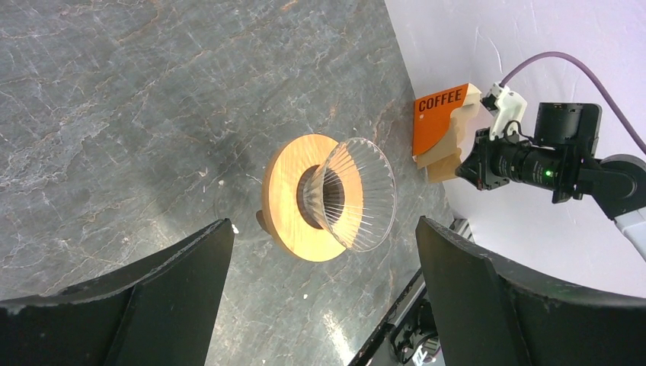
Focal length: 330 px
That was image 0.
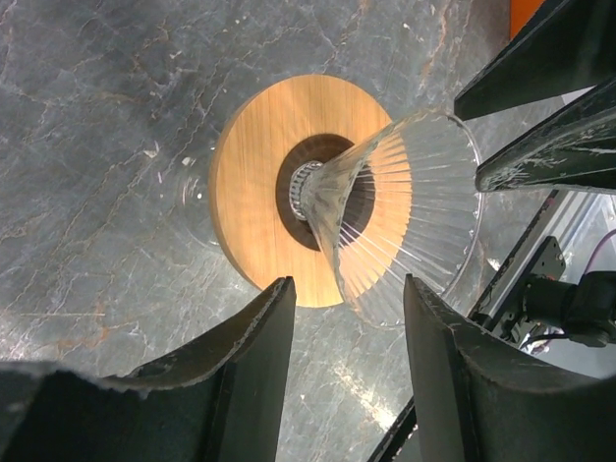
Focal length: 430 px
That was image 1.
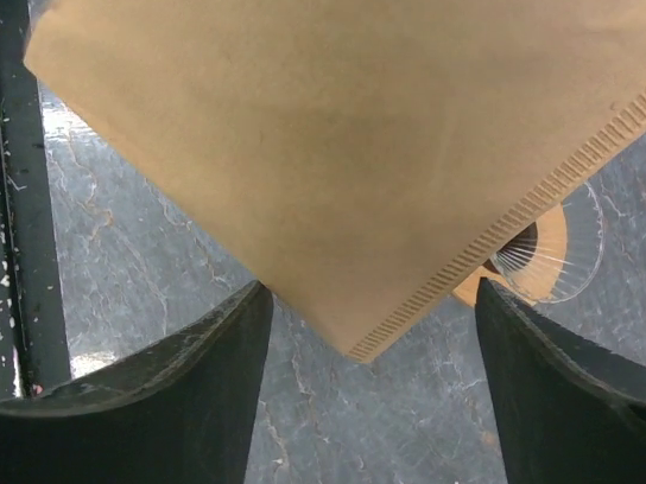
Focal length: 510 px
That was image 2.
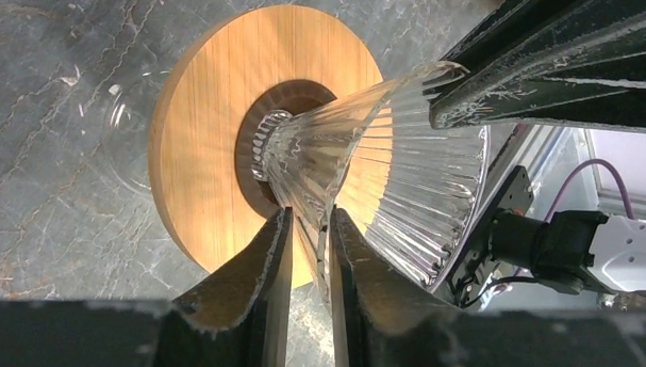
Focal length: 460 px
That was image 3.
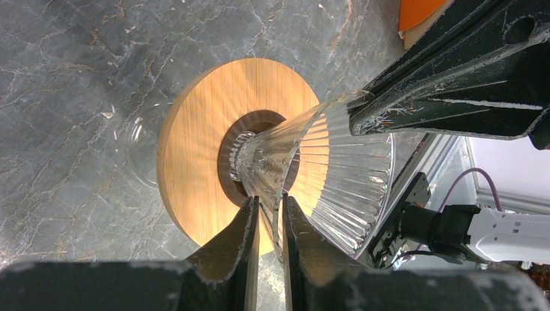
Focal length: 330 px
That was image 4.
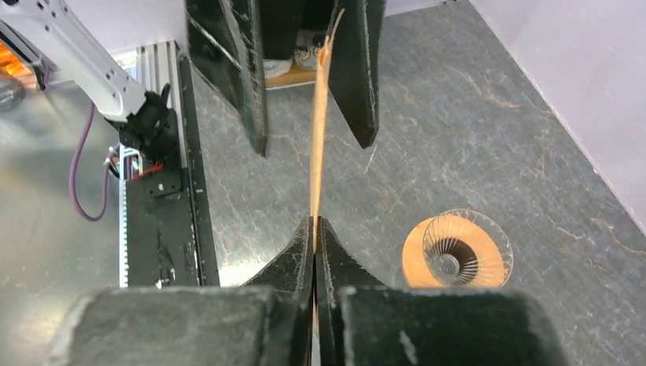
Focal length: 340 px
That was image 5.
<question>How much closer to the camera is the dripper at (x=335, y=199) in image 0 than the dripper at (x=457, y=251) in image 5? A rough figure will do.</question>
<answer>97 mm.</answer>
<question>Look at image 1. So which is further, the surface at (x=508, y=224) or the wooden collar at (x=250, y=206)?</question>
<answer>The surface at (x=508, y=224).</answer>
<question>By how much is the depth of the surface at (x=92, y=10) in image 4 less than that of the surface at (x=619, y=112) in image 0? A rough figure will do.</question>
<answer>310 mm.</answer>
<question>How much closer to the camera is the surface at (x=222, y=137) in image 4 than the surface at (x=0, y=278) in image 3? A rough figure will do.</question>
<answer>79 mm.</answer>
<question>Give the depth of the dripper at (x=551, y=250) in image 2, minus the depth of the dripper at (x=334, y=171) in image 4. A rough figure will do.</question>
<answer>182 mm.</answer>
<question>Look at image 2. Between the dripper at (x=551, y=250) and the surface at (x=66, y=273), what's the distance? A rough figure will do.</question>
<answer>381 mm.</answer>
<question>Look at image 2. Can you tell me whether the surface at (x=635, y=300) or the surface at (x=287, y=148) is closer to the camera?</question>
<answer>The surface at (x=287, y=148).</answer>
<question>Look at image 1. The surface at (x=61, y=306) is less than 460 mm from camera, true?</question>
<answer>Yes.</answer>
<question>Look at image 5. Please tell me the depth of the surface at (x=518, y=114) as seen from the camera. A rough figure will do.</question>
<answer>688 mm.</answer>
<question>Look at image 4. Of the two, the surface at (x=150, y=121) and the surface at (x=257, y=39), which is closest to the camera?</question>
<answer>The surface at (x=150, y=121).</answer>
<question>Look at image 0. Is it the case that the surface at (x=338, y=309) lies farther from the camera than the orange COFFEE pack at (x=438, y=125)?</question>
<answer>No.</answer>
